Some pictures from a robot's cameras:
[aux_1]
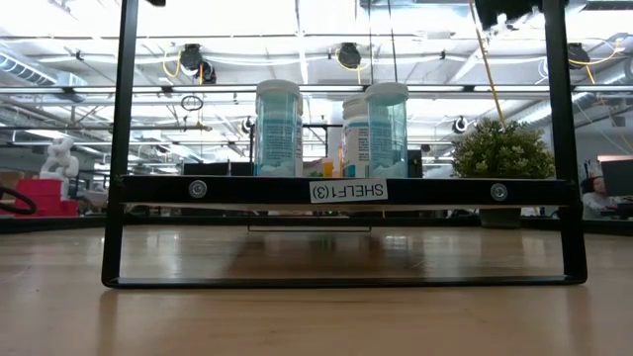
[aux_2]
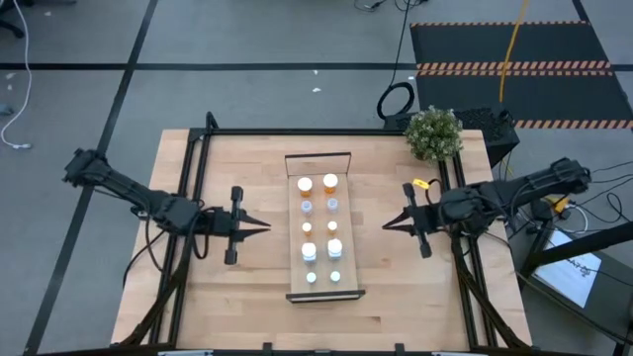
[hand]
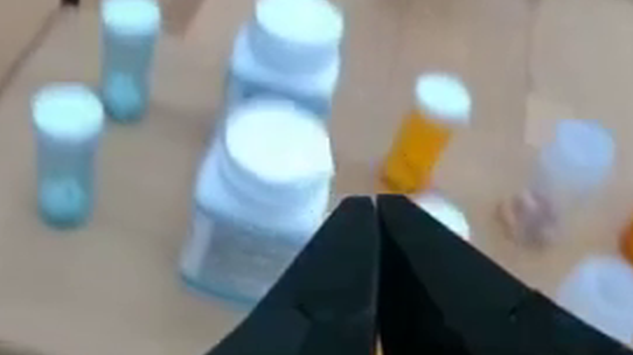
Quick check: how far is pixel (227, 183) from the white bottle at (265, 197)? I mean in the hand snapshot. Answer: Around 0.6 in.
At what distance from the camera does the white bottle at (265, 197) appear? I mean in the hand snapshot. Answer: Around 10.3 in.
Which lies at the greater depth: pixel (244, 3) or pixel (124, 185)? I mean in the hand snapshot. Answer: Pixel (244, 3).
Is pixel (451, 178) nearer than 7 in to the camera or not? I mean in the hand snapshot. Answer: No.
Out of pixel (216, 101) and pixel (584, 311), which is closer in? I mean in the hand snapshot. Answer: Pixel (584, 311).
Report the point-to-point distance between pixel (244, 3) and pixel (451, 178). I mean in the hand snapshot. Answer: Around 8.4 in.
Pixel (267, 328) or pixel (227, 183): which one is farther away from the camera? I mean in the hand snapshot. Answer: Pixel (227, 183).
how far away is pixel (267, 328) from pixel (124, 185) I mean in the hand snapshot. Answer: Around 11.4 in.
